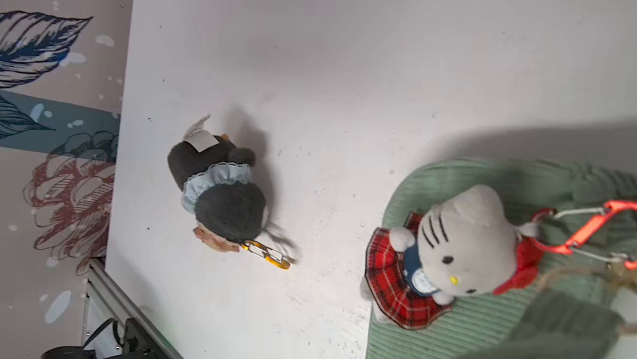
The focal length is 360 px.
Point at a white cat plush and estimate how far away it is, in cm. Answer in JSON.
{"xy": [466, 254], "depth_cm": 17.2}
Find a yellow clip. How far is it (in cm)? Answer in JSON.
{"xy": [277, 261], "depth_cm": 34.7}
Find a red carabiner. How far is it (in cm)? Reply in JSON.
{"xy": [614, 207], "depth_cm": 15.7}
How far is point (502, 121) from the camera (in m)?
0.228
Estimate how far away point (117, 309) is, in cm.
62.3
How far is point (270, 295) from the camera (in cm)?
37.2
